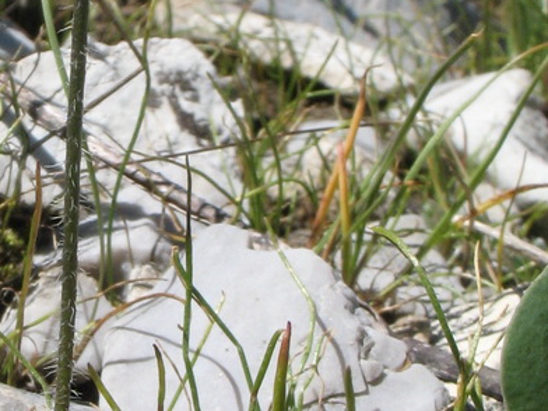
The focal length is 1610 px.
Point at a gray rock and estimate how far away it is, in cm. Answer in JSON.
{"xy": [228, 357], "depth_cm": 14.1}
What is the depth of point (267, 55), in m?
0.203
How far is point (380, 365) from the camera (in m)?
0.141
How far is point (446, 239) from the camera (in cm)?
16.7
